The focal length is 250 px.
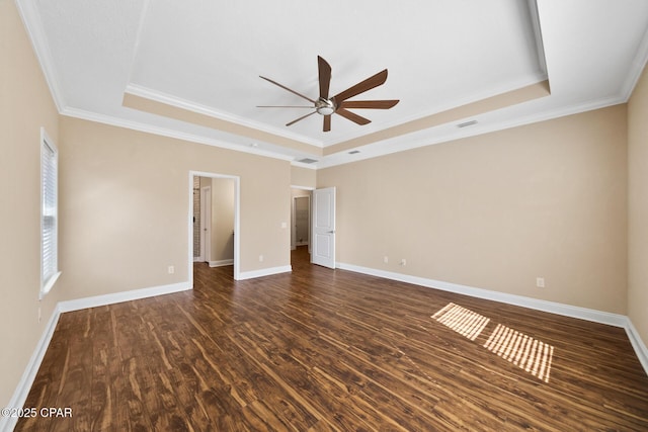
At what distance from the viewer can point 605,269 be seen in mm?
3037

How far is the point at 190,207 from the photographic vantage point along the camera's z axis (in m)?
4.39

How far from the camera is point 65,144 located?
10.9 feet

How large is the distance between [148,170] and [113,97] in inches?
48.5

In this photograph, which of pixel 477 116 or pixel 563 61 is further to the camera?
pixel 477 116

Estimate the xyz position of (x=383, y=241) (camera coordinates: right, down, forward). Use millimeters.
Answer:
(1270, 543, 5301)

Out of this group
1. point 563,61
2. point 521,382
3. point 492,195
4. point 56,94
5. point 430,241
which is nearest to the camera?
point 521,382

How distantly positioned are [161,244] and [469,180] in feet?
17.1

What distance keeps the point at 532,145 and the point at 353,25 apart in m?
3.09

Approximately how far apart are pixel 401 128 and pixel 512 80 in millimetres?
1599

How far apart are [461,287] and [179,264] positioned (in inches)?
191

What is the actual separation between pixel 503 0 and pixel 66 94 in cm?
457

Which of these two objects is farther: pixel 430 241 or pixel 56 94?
pixel 430 241

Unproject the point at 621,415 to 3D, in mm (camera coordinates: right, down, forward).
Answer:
(1955, 1312, 1626)

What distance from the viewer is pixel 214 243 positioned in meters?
6.25

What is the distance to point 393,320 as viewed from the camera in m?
3.15

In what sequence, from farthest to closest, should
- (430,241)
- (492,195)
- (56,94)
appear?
(430,241)
(492,195)
(56,94)

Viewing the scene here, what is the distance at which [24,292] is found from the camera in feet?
6.06

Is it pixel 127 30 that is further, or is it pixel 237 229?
pixel 237 229

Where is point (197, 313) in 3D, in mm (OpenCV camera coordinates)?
(-1686, 1300, 3307)

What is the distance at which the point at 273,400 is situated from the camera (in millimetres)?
1747

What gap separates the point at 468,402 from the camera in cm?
174

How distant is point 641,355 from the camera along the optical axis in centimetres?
225
